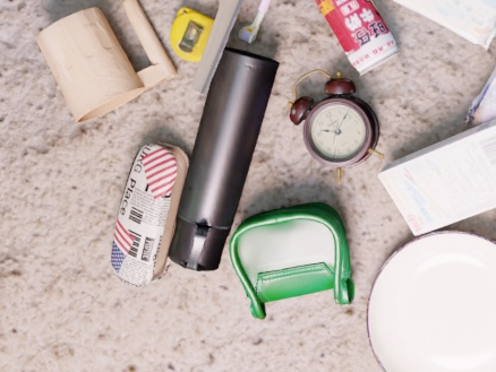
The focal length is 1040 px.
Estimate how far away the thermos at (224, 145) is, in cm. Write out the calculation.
Opposite edges: (251, 51), (189, 268)
True span across the line of sight ≈ 24.6 cm
Span in pixels = √((251 - 189)² + (268 - 51)²) = 226 px
Depth = focal length × true span / span in pixels = 1040 × 24.6 / 226 = 113.2 cm
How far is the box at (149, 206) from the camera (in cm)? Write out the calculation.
Opposite edges: (163, 144), (132, 284)
True span across the line of sight ≈ 16.0 cm
Span in pixels = √((163 - 132)² + (284 - 144)²) = 143 px
Depth = focal length × true span / span in pixels = 1040 × 16.0 / 143 = 116.4 cm
